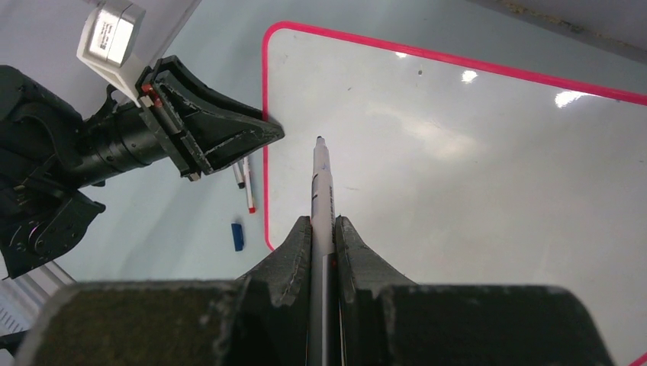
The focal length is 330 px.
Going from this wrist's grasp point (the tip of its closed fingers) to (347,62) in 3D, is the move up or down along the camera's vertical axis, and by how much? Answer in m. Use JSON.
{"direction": "up", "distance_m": 0.118}

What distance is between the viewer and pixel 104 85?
0.59 metres

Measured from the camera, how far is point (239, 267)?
483 mm

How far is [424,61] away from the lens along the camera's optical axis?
0.25m

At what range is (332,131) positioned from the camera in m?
0.31

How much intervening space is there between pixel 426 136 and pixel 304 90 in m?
0.12

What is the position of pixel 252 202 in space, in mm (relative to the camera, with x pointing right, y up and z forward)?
(-111, -27, 493)

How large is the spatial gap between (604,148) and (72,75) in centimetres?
71.0

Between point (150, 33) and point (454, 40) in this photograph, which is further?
point (150, 33)

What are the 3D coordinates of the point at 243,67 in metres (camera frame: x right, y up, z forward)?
(-0.141, 0.199, 0.555)

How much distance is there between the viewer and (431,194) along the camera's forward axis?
30.6cm

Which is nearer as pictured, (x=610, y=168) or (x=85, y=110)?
(x=610, y=168)

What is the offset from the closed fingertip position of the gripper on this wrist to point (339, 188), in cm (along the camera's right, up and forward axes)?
(1.4, 1.3, 19.7)

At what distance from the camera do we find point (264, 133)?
32.7cm

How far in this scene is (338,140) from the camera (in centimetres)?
31.5

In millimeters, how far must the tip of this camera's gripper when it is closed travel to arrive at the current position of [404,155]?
169

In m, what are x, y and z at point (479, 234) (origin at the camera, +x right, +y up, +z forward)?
(0.145, -0.047, 0.308)

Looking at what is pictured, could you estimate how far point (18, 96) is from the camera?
0.23m

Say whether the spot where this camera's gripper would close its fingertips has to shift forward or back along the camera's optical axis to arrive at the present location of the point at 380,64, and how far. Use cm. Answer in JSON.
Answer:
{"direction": "forward", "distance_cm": 11.2}

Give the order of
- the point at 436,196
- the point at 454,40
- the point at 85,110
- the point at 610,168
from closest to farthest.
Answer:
1. the point at 610,168
2. the point at 436,196
3. the point at 454,40
4. the point at 85,110

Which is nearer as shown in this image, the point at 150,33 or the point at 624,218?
the point at 624,218

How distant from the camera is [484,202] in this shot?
0.949 ft

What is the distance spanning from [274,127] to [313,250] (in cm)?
23.6

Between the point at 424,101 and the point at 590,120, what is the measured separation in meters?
0.11

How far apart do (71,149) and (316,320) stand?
0.29 meters

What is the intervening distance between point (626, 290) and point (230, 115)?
1.258ft

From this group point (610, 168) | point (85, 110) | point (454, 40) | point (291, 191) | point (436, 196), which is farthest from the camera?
point (85, 110)
